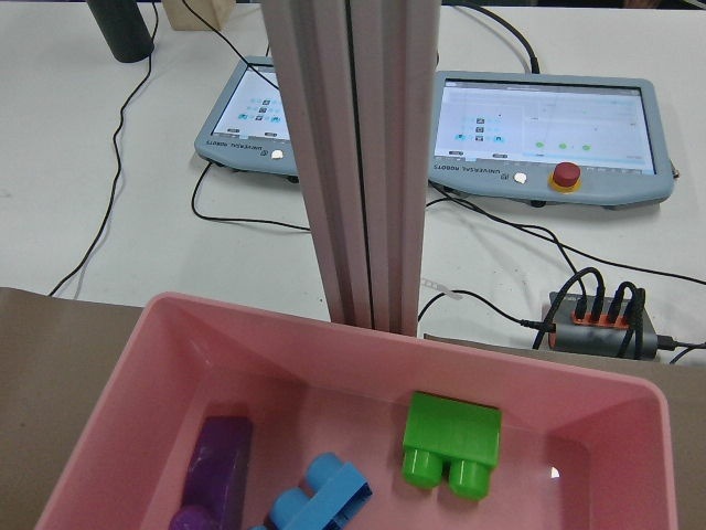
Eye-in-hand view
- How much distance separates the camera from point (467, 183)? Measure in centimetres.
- Approximately 62.1 centimetres.
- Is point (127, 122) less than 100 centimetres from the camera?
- Yes.
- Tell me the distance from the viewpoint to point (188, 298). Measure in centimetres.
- Looks like 34.1 centimetres.
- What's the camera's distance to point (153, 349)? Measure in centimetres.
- About 34.7 centimetres from the camera.
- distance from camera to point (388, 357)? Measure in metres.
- Somewhere near 0.337 metres.
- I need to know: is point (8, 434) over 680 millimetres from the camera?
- No.
